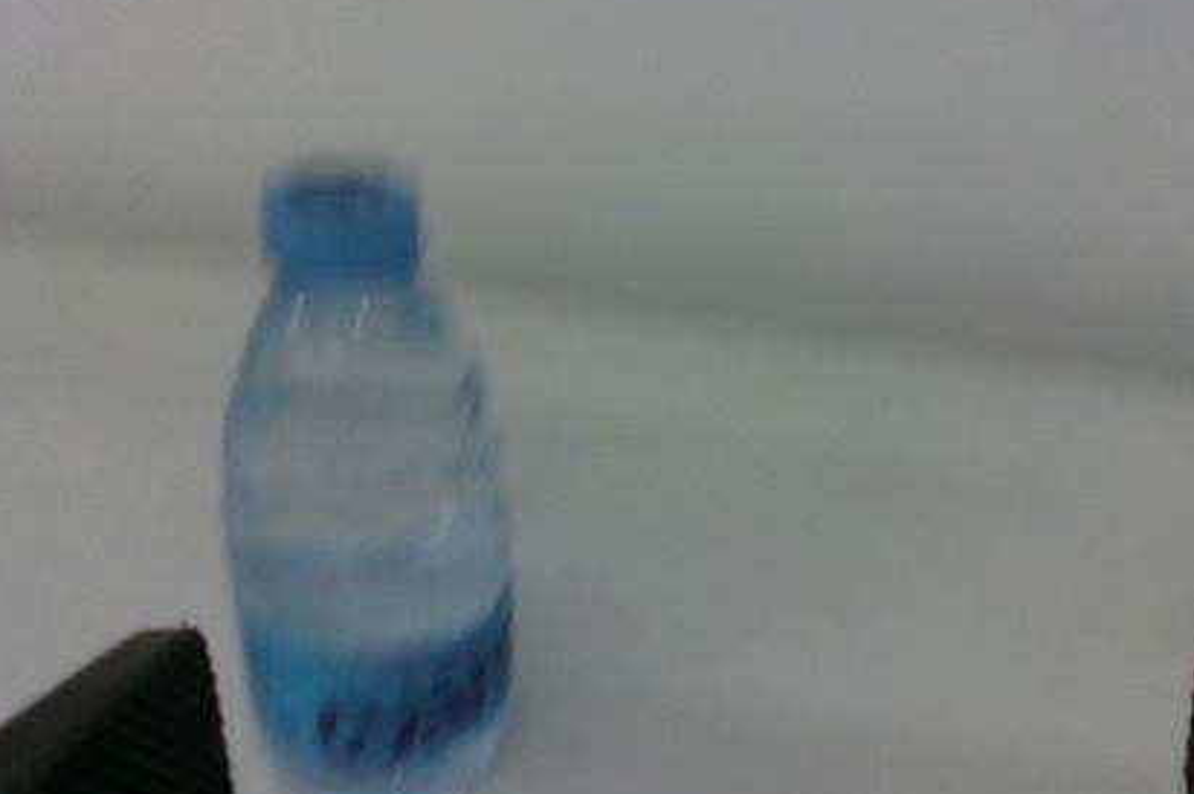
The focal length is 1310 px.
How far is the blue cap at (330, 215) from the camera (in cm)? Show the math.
True size ≈ 2.9 cm
Opposite edges: (262, 215), (415, 215)
Size in the image = 415 − 262 = 153 px
Depth = focal length × true size / size in the image = 1310 × 2.9 / 153 = 24.8 cm
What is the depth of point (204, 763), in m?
0.120
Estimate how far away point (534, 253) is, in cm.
62.8
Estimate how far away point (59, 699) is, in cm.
10.6
